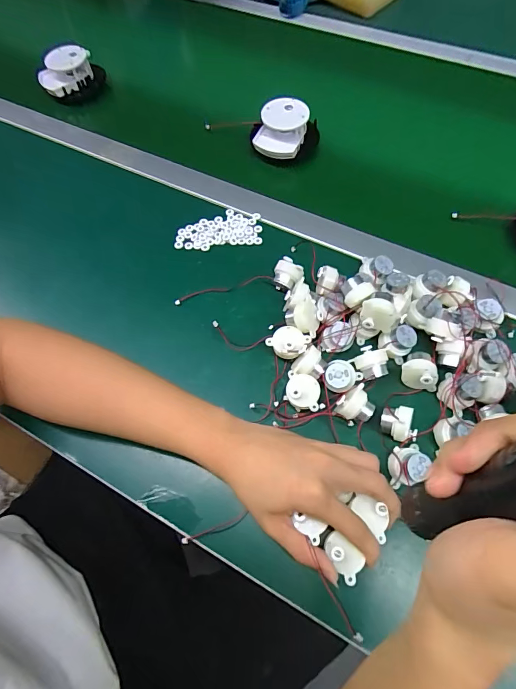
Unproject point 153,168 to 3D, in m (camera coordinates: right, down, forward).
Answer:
(-0.148, -0.250, 0.538)

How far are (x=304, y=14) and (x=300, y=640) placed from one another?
3.231 ft

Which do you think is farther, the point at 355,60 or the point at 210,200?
the point at 355,60

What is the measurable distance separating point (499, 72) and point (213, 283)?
58.8 cm

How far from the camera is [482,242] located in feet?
1.51

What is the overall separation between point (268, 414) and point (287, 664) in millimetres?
282

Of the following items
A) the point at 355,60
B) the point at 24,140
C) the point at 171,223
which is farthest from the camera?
the point at 355,60

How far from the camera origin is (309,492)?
0.939 feet

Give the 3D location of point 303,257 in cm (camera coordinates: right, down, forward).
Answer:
(5.5, -10.6, 46.1)

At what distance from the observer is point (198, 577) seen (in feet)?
1.49

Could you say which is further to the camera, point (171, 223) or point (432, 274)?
point (171, 223)

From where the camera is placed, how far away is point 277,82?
2.397 ft

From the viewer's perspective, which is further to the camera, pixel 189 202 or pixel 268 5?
pixel 268 5

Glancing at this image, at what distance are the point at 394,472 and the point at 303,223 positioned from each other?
31.0 centimetres

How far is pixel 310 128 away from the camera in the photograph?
0.55 m

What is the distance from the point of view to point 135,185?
53.2 cm

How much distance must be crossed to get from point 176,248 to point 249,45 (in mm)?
523

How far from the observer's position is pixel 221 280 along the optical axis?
444 millimetres

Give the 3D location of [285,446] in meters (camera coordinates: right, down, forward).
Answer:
(0.023, 0.086, 0.322)

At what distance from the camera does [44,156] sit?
1.875 ft

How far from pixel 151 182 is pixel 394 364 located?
40.5 cm

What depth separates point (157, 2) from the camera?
796mm

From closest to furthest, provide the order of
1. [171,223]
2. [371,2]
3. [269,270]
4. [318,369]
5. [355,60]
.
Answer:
[318,369] < [269,270] < [171,223] < [355,60] < [371,2]
